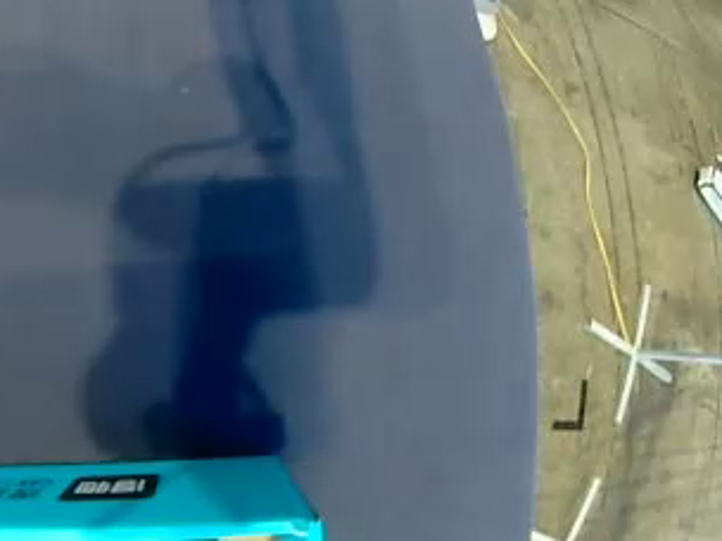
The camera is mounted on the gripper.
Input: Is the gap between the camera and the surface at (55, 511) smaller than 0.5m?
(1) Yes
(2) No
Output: (1) Yes
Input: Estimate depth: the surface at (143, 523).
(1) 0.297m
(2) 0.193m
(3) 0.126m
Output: (2) 0.193m
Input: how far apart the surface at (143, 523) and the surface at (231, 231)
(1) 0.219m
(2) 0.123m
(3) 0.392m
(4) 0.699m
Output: (1) 0.219m
